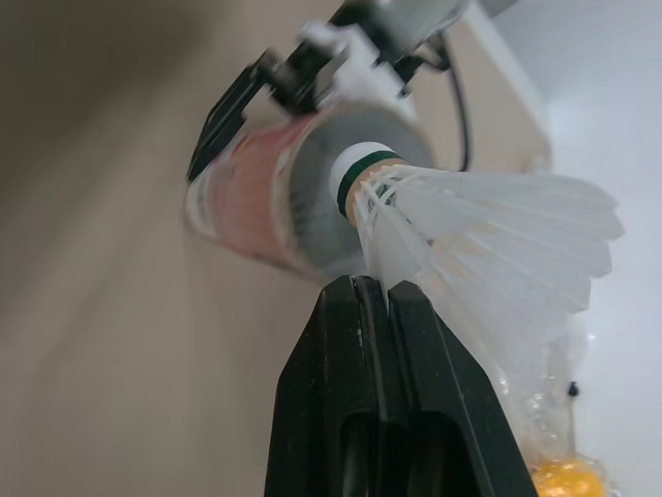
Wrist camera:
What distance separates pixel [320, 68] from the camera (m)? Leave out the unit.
0.207
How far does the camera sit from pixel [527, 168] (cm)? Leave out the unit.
68.5
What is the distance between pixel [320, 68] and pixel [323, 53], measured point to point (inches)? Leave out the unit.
0.3
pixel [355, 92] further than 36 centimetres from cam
no
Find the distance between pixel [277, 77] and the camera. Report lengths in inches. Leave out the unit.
8.6
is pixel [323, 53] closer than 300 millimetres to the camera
yes
